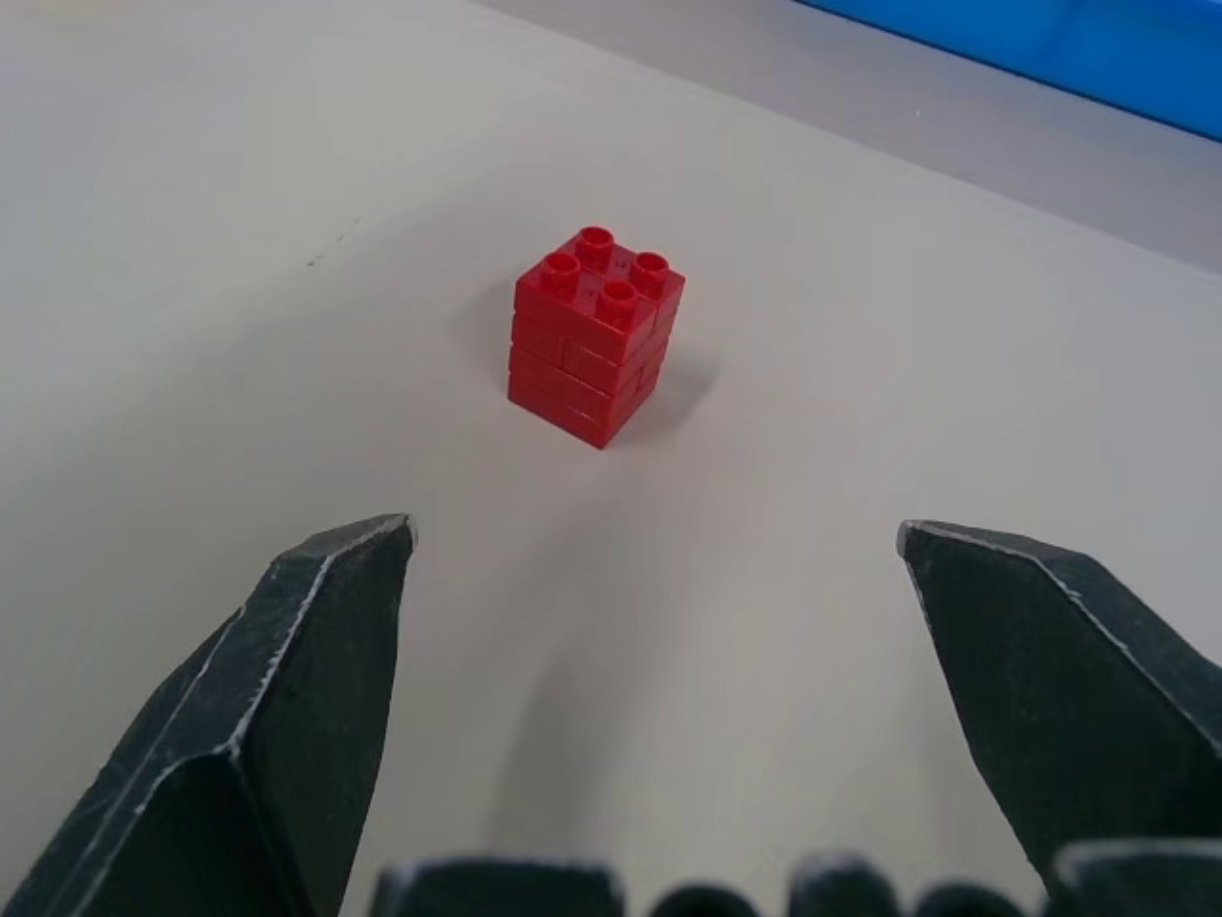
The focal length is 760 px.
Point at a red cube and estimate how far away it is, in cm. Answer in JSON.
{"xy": [594, 333], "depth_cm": 17.1}
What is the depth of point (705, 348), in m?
0.220
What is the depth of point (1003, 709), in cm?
8.0
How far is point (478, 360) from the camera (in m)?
0.204
